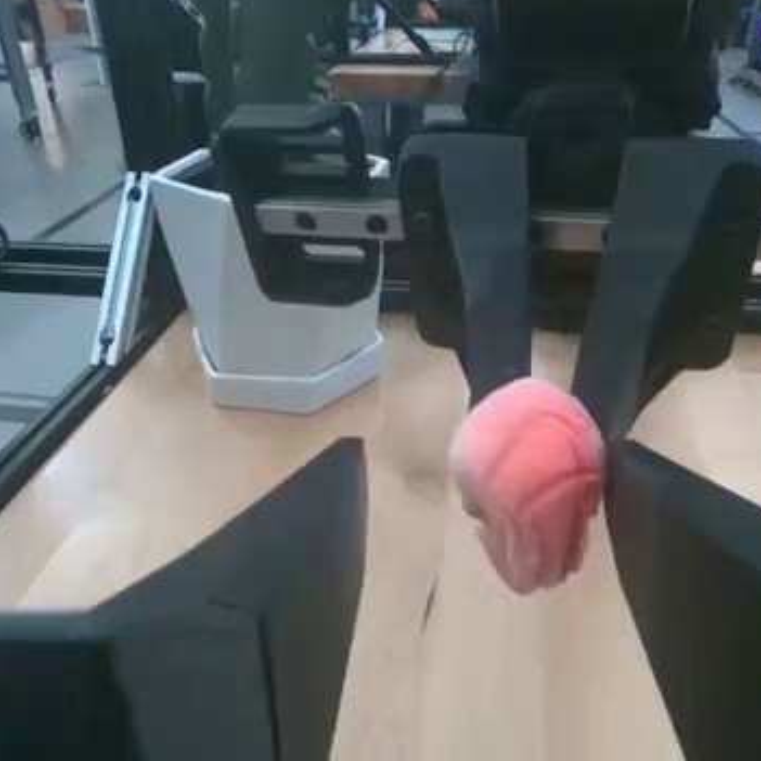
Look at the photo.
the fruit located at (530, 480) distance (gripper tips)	0.009m
